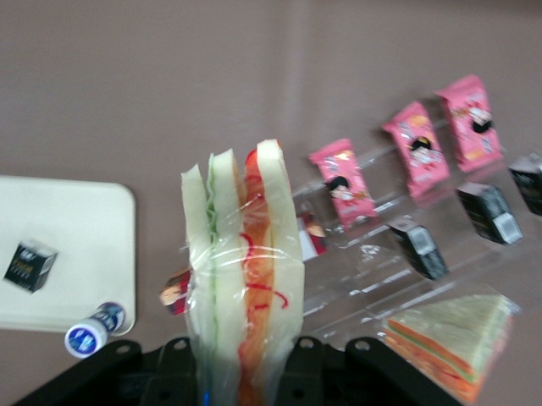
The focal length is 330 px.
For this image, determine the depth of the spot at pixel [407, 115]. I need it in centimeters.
45.1 cm.
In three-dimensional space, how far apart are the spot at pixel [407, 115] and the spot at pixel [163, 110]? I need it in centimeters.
36.9 cm.
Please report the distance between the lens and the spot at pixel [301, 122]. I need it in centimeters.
51.6 cm.
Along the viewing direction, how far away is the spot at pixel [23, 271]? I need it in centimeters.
53.0 cm.
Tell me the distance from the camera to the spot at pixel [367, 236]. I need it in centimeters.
53.4 cm.
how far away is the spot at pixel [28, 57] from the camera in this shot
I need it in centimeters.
51.5 cm.
